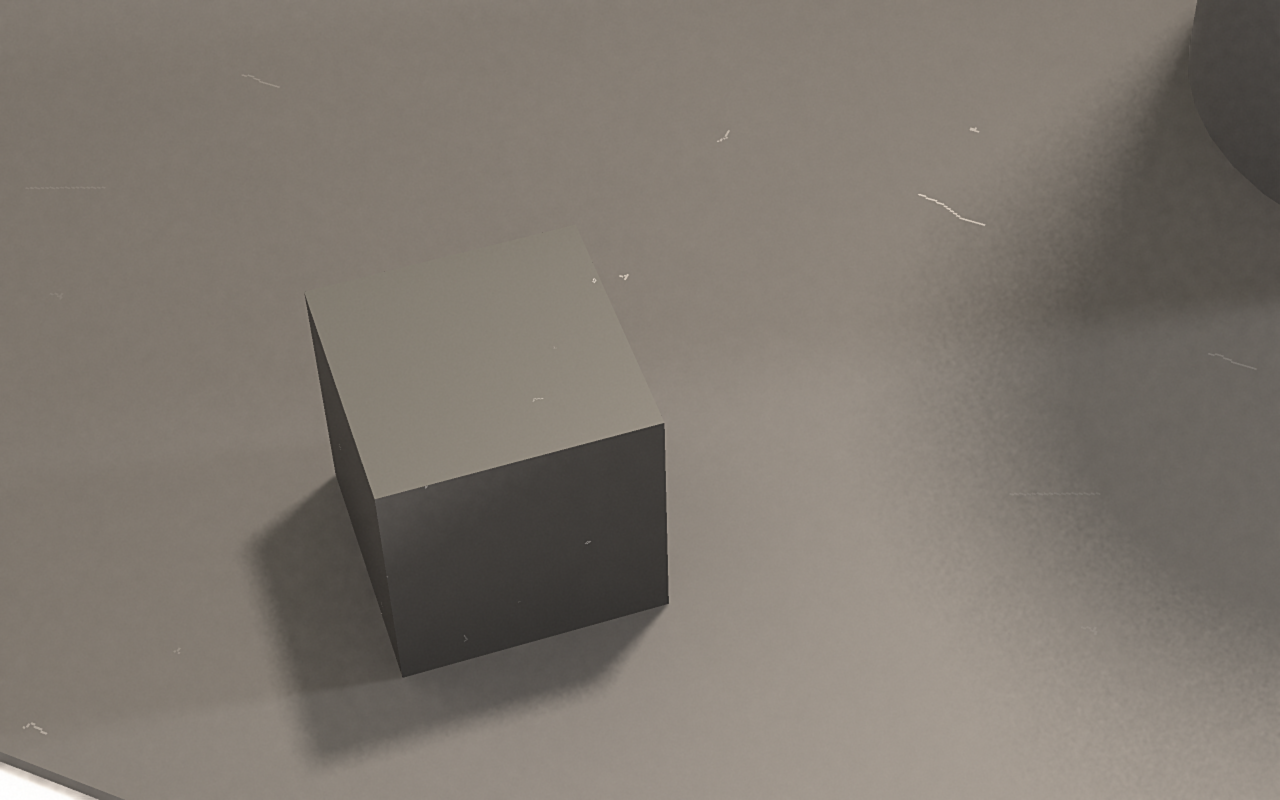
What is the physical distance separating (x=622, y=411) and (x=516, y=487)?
17mm

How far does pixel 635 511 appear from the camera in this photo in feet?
1.14

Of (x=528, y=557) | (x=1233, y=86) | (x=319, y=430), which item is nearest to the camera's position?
(x=528, y=557)

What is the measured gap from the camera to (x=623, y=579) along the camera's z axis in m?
0.36

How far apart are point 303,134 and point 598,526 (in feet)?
0.38

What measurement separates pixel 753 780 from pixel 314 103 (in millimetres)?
153

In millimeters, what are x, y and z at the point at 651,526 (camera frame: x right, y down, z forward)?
(2, 17, 352)

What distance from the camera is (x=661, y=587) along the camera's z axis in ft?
1.19

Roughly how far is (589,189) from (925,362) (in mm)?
65

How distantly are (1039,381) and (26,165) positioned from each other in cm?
17.0

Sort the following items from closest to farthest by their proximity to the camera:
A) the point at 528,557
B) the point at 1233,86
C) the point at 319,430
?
the point at 528,557
the point at 319,430
the point at 1233,86

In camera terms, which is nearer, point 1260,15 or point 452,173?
point 1260,15

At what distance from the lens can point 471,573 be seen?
34.7 cm

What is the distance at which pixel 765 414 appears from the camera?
0.39 metres

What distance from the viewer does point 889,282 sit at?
407 mm

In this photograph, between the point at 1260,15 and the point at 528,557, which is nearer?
the point at 528,557

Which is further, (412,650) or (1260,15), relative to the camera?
(1260,15)

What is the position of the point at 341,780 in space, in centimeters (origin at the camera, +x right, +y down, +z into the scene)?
(-4.0, 5.1, 34.8)

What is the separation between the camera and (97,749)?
0.35 meters

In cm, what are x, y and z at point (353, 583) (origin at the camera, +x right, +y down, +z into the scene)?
(-4.1, 2.6, 37.0)

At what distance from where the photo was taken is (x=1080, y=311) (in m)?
0.40

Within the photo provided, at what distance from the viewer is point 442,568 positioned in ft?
1.13

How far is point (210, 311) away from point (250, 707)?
0.08 metres
